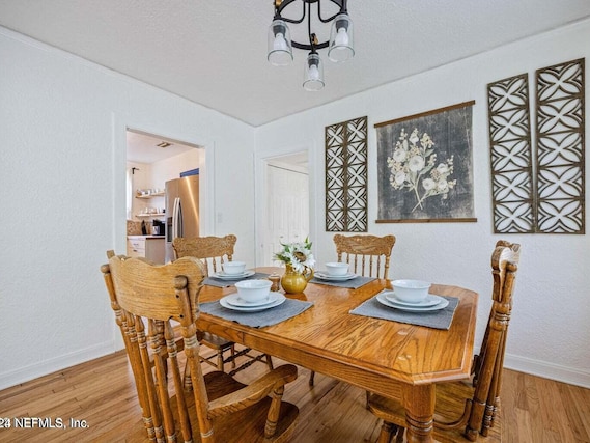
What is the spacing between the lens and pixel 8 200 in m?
2.03

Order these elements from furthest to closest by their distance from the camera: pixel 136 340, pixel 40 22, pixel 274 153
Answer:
pixel 274 153, pixel 40 22, pixel 136 340

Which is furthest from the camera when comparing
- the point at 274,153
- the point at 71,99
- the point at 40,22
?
the point at 274,153

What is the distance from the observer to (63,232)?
7.38ft

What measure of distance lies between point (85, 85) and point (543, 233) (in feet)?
12.3

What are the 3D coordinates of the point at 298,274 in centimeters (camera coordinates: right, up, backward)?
(2, -26, -138)

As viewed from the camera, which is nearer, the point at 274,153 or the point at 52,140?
the point at 52,140

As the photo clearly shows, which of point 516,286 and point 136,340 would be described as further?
point 516,286

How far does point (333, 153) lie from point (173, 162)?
3.89m

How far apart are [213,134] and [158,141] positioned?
1.77 metres

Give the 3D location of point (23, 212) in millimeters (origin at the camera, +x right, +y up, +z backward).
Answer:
(-1951, 68, -2079)

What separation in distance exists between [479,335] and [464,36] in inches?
91.2

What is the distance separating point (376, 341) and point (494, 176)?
1963 millimetres

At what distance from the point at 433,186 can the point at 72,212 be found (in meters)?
3.00

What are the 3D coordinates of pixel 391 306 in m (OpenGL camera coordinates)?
(0.39, -0.34, -1.11)

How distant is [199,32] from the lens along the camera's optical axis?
202 cm

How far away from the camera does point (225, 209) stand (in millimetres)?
3466

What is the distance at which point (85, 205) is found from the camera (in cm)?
236

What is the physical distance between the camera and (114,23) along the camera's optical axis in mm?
1937

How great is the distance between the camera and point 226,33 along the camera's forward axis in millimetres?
2035

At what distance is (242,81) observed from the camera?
8.90 feet

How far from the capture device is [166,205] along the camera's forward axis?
4560 mm

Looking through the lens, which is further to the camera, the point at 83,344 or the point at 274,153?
the point at 274,153
